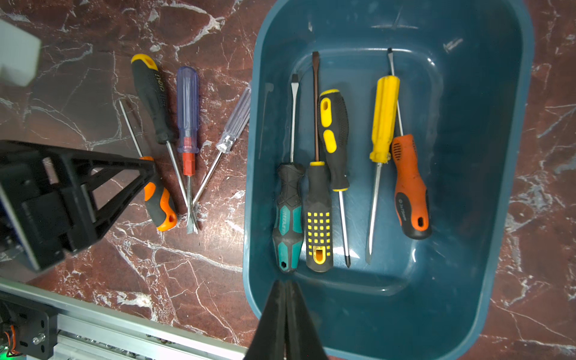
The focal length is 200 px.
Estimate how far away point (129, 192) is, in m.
0.183
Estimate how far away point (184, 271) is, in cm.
24.4
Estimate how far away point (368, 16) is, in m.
0.153
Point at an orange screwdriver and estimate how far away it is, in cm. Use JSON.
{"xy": [411, 194], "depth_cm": 16.9}
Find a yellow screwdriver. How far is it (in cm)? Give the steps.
Location: (388, 83)
Endpoints: (368, 263), (389, 75)
Apparent size = √((389 - 368)² + (263 - 75)²) = 189 px
Physical size ≈ 16.1 cm
Depth = focal length × physical size / apparent size = 200 × 16.1 / 189 = 17.0 cm
